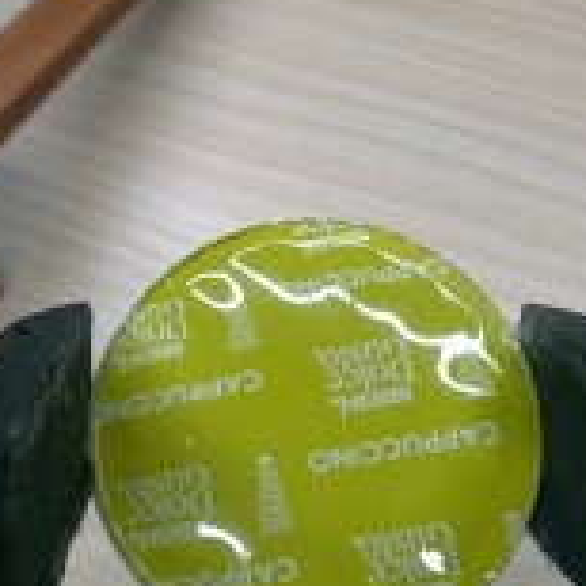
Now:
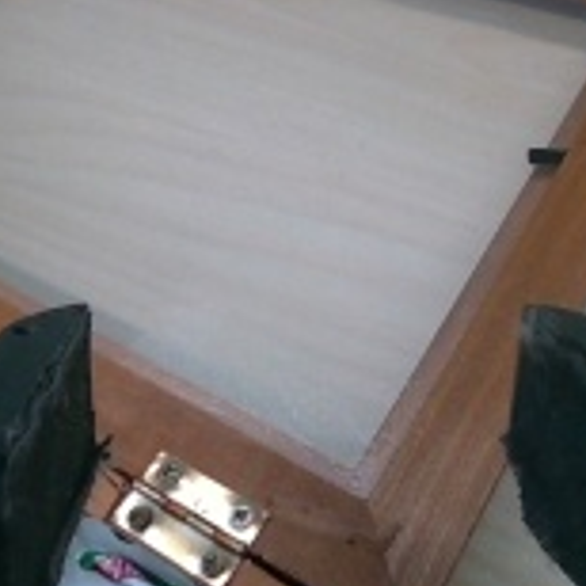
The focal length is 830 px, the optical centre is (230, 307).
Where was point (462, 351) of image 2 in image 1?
[19, 26]
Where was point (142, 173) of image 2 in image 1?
out of view
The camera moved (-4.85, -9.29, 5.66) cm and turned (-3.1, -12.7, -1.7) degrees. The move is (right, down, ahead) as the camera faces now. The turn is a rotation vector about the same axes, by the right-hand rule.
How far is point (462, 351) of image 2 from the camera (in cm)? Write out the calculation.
Same point in image 1: (19, 26)
Lens distortion: small
Without the rotation = (19, 26) rotated by (3.1, 12.7, 1.7) degrees = (214, -19)
Disparity in y = -19 − 351 = -370 px
Pixels from centre = -19 − 307 = -326 px
Depth = (focal length × move down − pixels from centre × move ahead) / disparity = (830 × (-9.29) − (-326) × 5.66) / (-370) = (-7710.7 − (-1845.16)) / (-370) = -5865.54 / (-370) = 15.9 cm
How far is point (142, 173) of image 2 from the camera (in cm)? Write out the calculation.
Same point in image 1: out of view, so can't triangulate
Depth ≈ 24.7 cm
